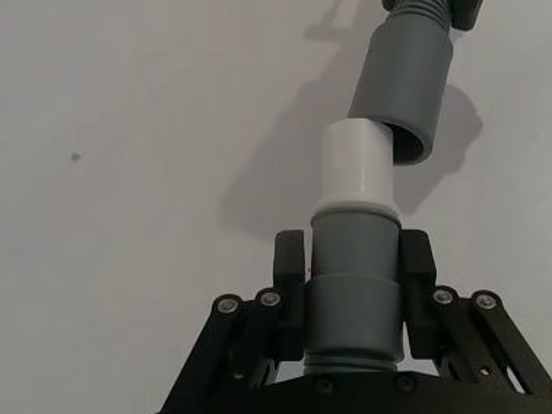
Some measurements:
Q: please estimate depth for the socket cuff at pixel (x=403, y=88)
(Unit: cm) Round it. If it isn't there, say absent.
A: 17 cm
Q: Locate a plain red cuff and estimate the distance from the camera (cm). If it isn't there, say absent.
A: absent
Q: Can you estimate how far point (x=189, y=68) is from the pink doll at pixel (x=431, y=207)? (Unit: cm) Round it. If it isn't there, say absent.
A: absent
